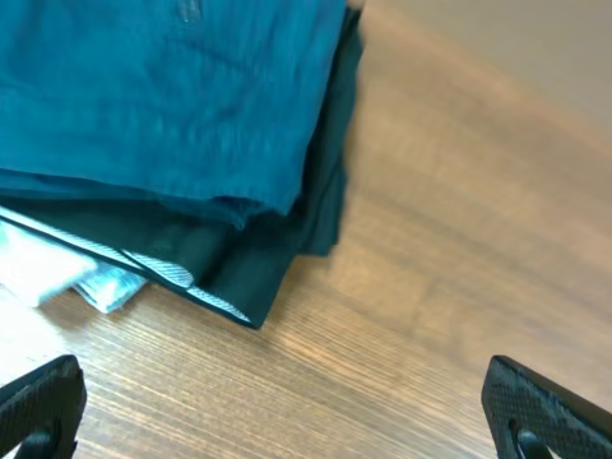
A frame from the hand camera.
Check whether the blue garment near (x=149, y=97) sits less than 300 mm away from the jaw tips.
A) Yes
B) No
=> A)
